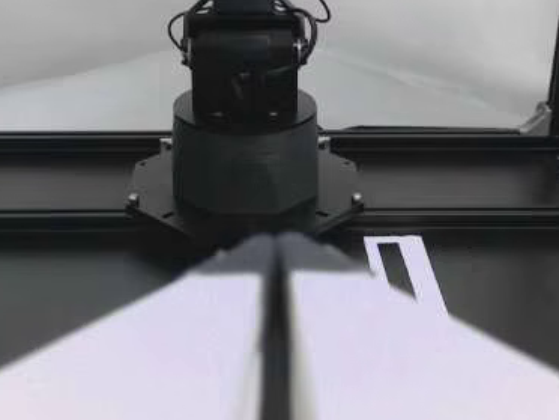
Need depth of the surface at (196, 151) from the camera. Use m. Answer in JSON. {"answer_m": 0.636}
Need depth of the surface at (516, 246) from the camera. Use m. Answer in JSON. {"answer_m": 0.739}
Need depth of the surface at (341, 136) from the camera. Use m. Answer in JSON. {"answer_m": 0.888}
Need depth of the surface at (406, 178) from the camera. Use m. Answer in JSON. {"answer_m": 0.842}
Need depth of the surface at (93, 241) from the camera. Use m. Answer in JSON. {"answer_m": 0.742}
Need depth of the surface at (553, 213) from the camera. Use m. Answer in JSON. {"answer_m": 0.767}
